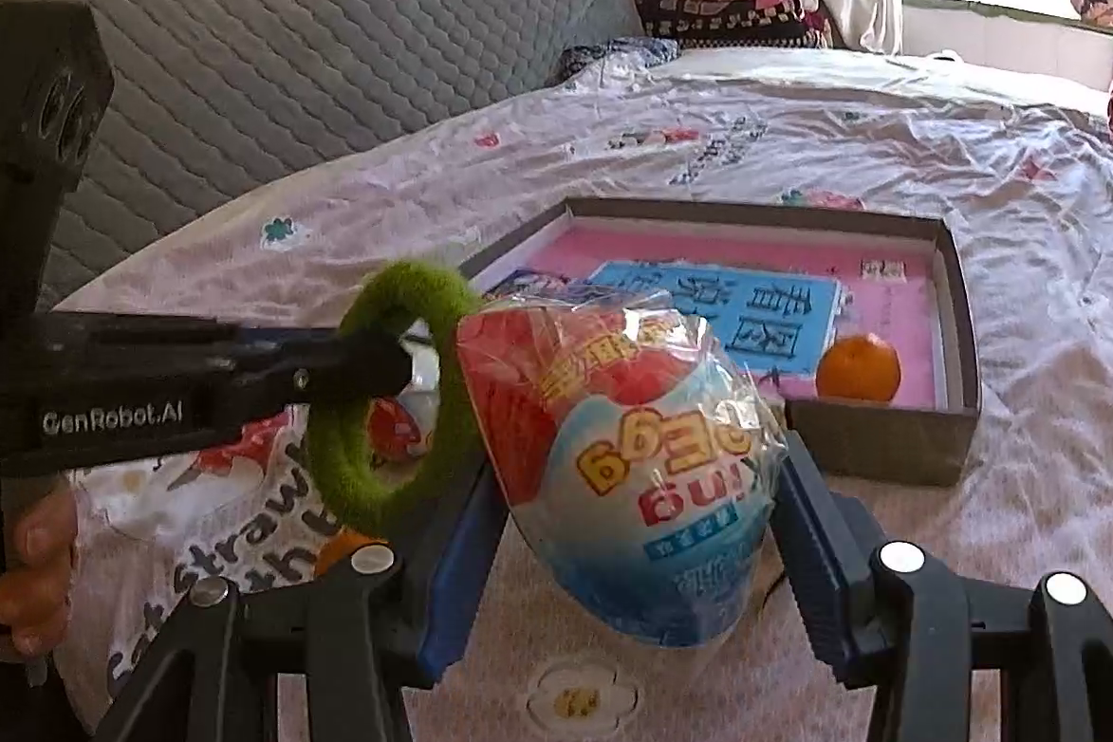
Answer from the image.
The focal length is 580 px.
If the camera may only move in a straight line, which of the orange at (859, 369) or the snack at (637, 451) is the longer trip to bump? The orange
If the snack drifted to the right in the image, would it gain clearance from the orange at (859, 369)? No
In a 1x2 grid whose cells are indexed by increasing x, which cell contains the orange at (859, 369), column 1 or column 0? Column 1
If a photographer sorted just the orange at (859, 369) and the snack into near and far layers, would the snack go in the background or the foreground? The foreground
